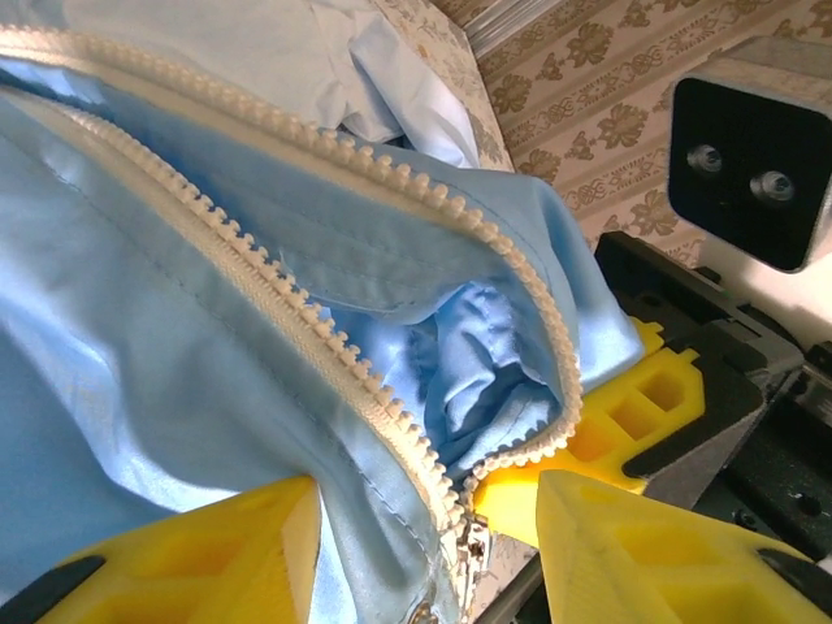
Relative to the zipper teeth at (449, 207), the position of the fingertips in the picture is lower.
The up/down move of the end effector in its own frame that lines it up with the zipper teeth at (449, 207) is 50 mm up.
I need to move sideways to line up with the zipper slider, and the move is 10 mm to the right.
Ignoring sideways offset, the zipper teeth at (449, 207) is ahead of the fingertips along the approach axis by 16 mm.
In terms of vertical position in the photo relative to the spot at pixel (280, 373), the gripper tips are further down.
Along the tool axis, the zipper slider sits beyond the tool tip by 8 mm.
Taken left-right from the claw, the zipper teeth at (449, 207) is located 3 mm to the right.
